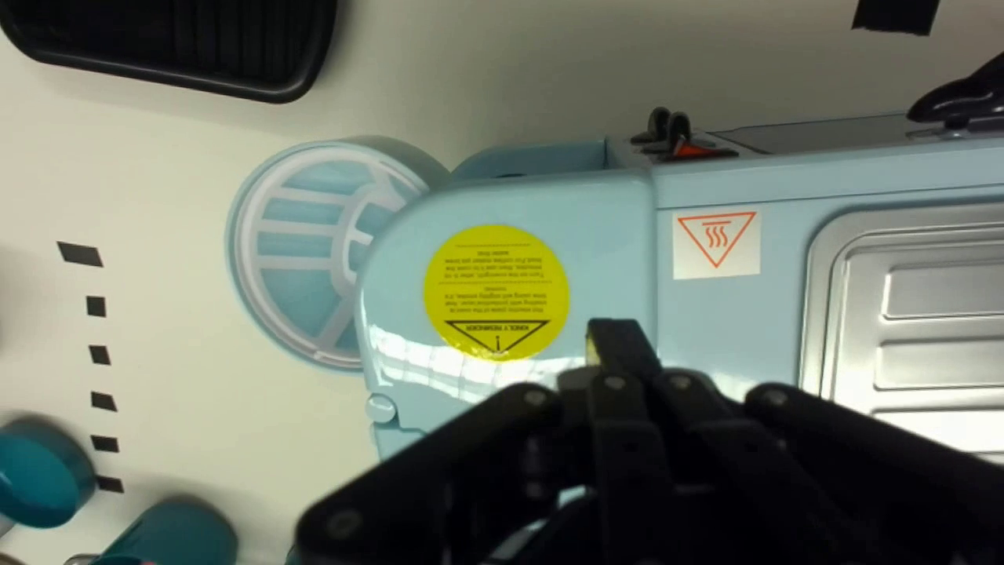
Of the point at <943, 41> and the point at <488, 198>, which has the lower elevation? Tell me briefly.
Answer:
It's the point at <943, 41>.
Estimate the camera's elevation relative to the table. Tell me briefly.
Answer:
The camera is at 450 millimeters.
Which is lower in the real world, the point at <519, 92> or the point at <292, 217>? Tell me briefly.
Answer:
It's the point at <519, 92>.
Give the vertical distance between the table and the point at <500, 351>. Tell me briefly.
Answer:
Its height is 215 millimeters.
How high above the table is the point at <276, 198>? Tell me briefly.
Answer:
It's 185 millimeters up.
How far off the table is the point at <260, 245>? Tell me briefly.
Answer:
It's 187 millimeters up.
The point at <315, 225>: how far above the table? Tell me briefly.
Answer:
Its height is 166 millimeters.
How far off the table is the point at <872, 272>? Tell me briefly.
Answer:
Its height is 205 millimeters.
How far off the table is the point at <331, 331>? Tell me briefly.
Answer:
Its height is 182 millimeters.
